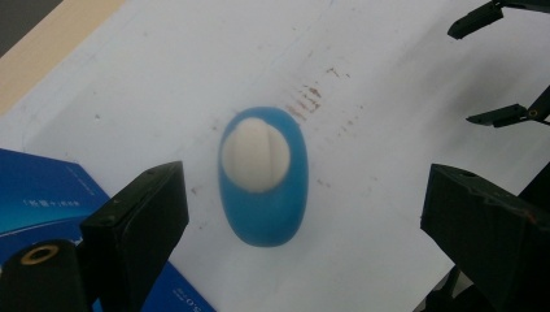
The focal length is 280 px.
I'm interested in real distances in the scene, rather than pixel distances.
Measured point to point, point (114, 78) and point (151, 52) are 6 centimeters apart.
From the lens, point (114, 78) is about 35 centimeters away.
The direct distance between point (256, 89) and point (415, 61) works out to 19 centimeters.
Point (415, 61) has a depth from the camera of 33 centimeters.
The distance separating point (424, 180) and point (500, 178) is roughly 8 centimeters.
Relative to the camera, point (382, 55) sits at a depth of 33 centimeters.
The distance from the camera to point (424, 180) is 31 centimeters.
